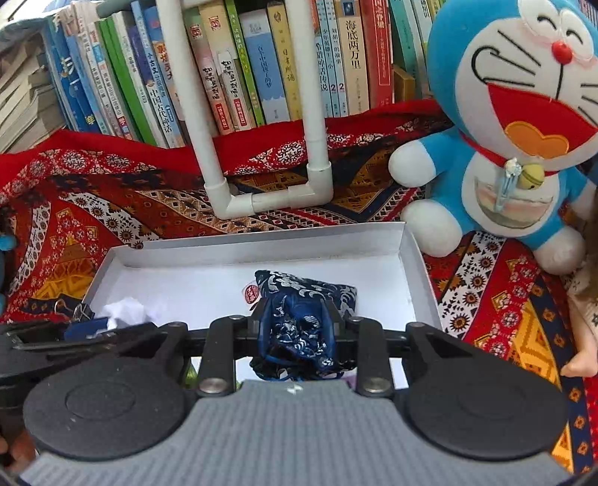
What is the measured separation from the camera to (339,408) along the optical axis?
0.049 m

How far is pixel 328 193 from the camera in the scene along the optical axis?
11.19 inches

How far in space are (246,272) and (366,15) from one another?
0.263m

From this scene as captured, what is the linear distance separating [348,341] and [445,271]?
0.164m

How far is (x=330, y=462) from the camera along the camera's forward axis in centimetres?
3.5

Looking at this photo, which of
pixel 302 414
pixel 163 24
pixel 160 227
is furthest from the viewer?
pixel 160 227

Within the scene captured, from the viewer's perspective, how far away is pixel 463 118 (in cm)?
15.5

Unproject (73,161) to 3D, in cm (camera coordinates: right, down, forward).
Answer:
(-23.8, -8.3, 21.9)

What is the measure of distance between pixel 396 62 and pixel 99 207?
36.5 cm

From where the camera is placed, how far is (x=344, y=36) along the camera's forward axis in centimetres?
20.9

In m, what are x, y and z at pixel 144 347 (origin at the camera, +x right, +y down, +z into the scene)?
(-0.048, 0.034, 0.074)

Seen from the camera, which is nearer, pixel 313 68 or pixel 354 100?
pixel 313 68

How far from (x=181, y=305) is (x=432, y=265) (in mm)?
223

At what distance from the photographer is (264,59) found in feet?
0.786

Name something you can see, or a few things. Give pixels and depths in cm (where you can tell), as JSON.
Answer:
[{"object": "blue plush toy", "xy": [515, 123], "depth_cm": 12.6}, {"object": "box floor", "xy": [209, 288], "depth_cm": 23.6}, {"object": "dark blue patterned pouch", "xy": [299, 332]}]

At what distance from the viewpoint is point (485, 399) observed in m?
0.043

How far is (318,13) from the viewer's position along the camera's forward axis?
0.193m

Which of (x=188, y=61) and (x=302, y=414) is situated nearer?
(x=302, y=414)
